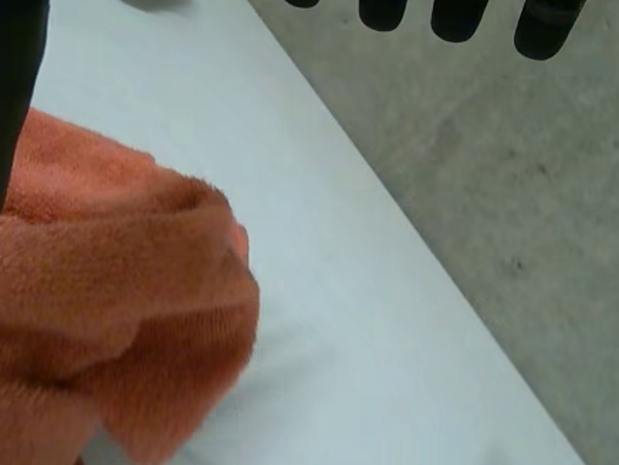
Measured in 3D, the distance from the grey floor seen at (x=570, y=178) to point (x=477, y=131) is 0.122m.
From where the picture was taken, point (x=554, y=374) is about 0.673m away.
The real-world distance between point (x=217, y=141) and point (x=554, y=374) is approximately 0.477m.
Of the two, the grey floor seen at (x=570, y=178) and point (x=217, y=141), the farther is the grey floor seen at (x=570, y=178).
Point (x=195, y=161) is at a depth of 0.461m.
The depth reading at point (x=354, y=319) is 0.481m.
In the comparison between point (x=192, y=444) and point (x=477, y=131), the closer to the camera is point (x=192, y=444).
